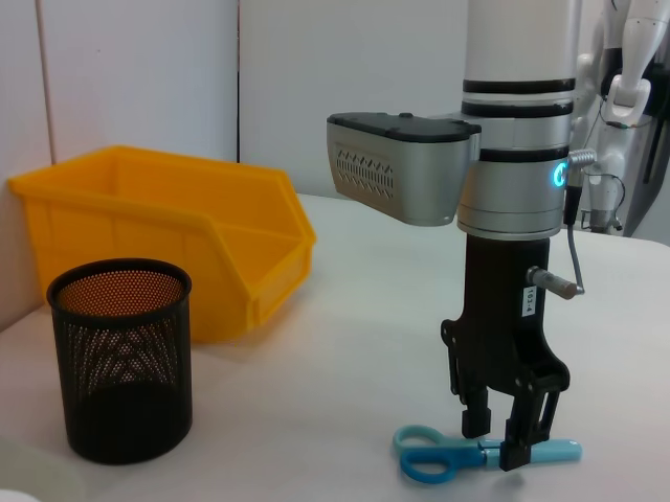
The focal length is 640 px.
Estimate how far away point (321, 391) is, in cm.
47.7
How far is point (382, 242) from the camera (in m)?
0.766
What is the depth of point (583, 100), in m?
2.261
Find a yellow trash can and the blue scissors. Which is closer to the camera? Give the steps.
Yellow trash can: pixel (157, 230), depth: about 48.5 cm
Blue scissors: pixel (433, 458), depth: about 40.7 cm
Depths: 40.7 < 48.5
Closer to the camera: blue scissors
